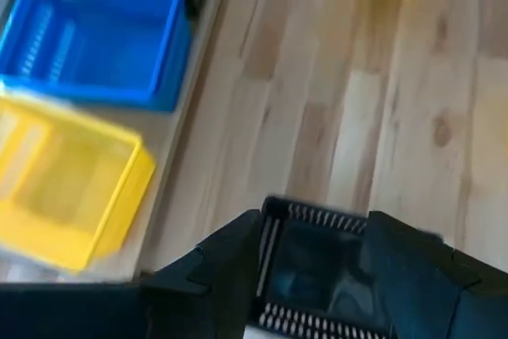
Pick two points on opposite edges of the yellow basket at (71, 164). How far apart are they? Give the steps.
True span ≈ 12.0 cm
Edges: (30, 256), (77, 114)
Span in pixels = sqrt((77 - 30)^2 + (256 - 114)^2) = 150 px
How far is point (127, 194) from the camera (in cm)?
25.4
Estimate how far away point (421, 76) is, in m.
0.35
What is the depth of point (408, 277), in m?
0.08
